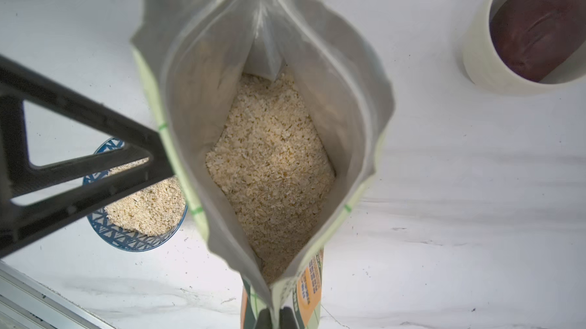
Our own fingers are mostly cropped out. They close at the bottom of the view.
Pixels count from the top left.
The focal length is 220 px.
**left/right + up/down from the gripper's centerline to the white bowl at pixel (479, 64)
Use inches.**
right 8.4 inches, then up 4.0 inches

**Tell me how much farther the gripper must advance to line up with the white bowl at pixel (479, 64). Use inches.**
8.0 inches

